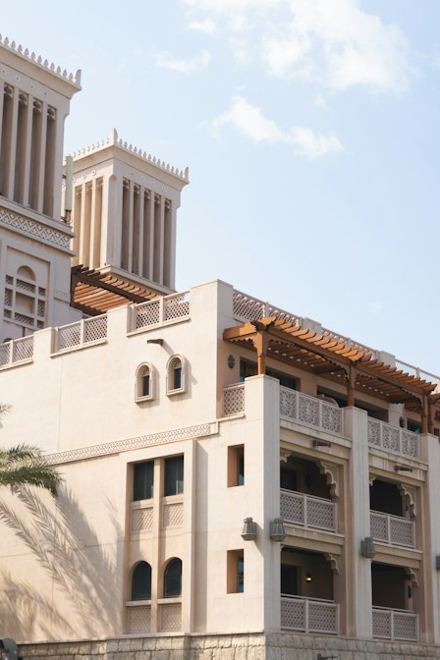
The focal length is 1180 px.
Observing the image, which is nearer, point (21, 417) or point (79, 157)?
point (21, 417)

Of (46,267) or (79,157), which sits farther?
(79,157)

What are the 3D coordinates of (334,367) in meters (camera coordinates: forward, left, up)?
(32.51, -3.15, -1.05)

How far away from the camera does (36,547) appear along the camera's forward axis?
106ft

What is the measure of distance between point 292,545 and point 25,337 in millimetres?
11966

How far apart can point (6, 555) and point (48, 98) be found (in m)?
15.9

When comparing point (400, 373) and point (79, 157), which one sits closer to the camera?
point (400, 373)

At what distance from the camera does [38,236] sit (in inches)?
1521

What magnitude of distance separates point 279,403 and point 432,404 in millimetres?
8605

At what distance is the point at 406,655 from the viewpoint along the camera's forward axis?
30649mm

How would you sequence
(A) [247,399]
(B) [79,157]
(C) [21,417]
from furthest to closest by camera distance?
(B) [79,157] > (C) [21,417] > (A) [247,399]

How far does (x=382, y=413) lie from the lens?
36.0 metres

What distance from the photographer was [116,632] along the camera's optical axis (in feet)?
95.8

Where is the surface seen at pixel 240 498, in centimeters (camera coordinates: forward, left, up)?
(2761, -47, -397)

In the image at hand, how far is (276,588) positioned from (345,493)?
4425mm

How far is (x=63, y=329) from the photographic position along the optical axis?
34.1m

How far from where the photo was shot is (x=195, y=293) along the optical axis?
30.1 meters

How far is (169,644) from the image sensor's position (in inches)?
1087

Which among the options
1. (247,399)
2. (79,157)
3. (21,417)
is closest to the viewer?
(247,399)

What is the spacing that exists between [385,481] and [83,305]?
12545mm

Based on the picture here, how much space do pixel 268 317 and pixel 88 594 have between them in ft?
28.1

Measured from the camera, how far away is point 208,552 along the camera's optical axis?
28.0m

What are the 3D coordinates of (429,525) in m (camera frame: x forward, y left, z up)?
(33.26, -5.99, -5.59)
